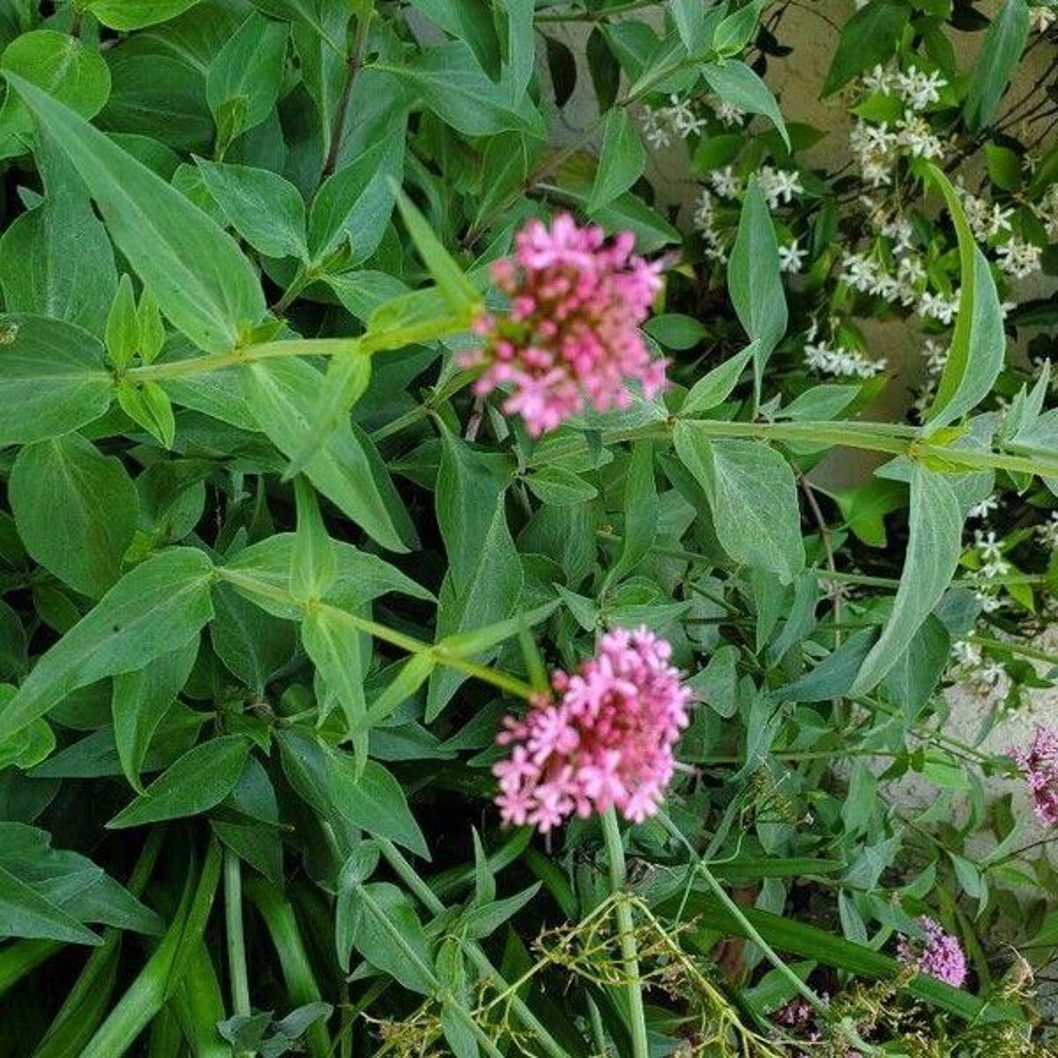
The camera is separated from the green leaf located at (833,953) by 693 millimeters.
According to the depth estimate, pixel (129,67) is 642 millimeters from the camera.
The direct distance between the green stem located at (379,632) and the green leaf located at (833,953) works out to 302 millimeters.
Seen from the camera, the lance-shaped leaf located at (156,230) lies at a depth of 449 millimeters.
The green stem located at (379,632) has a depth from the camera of 448 millimeters.
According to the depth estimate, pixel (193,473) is 605 millimeters from the camera.
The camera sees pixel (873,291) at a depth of 913 millimeters.
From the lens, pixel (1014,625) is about 939 millimeters away.
